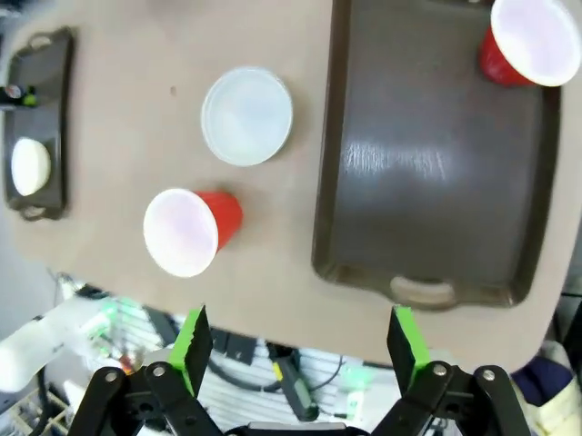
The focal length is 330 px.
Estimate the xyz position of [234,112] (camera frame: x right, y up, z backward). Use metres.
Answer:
(-0.076, 0.149, -0.414)

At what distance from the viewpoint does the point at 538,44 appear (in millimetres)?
203

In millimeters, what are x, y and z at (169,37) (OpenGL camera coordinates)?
(-183, 281, -415)

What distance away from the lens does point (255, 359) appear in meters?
0.67

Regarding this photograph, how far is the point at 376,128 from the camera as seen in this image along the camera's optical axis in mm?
368

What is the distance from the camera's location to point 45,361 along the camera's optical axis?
0.59m

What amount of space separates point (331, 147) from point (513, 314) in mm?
335

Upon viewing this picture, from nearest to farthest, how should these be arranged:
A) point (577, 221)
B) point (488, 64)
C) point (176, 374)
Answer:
point (176, 374) < point (488, 64) < point (577, 221)

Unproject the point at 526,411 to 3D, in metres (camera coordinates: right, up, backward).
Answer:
(0.801, -0.634, -0.786)

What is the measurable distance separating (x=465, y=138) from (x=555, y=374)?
0.97 m

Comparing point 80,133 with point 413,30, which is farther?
point 80,133

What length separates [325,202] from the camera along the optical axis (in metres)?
0.39

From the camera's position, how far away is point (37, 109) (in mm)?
525

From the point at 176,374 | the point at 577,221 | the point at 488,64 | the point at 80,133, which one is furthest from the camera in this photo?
the point at 80,133

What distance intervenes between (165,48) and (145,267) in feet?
1.16

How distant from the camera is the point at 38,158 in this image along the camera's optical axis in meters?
0.48

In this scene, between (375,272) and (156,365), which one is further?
(375,272)

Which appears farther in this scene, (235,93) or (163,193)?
(235,93)

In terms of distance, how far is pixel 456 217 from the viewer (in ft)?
1.19

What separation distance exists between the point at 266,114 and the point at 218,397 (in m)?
0.68

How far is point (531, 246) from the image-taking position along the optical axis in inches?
13.07

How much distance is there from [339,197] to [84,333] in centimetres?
73.7

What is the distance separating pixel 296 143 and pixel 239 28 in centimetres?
18.0
